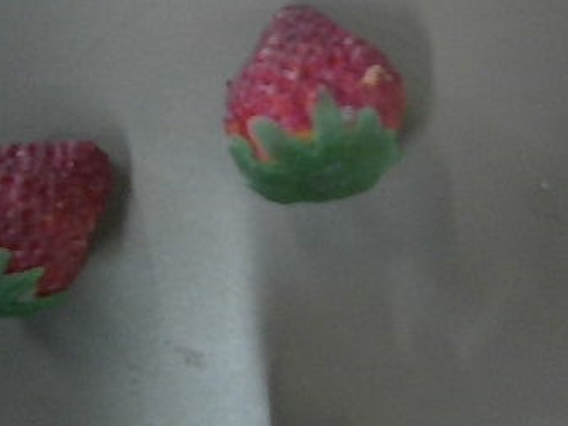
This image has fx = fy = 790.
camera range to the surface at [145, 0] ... 15.8 cm.
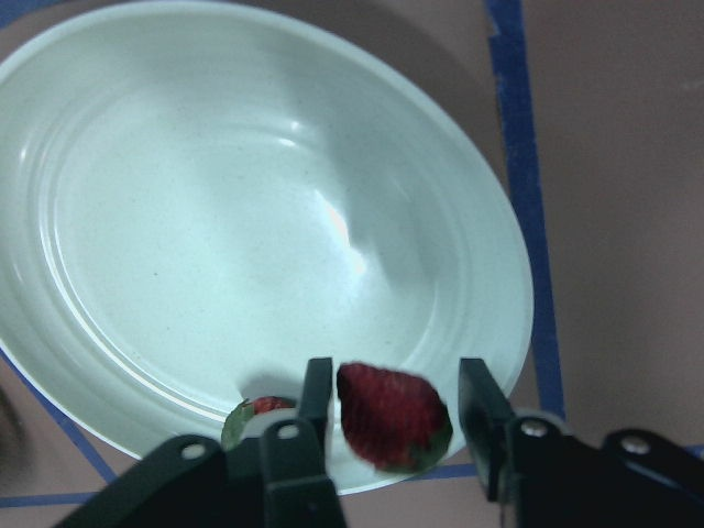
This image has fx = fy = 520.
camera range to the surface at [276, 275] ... 19.0 cm.
